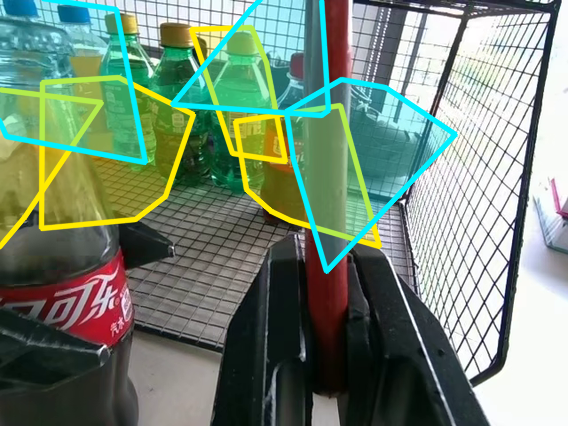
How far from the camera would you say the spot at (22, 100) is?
0.108 metres
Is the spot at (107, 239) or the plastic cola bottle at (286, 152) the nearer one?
the spot at (107, 239)
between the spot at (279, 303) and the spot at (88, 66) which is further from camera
the spot at (88, 66)
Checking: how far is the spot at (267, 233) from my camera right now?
0.326 metres
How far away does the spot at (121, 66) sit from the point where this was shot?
0.342 metres
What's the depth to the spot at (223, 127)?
0.334 metres
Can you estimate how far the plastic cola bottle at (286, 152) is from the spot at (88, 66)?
0.244 metres
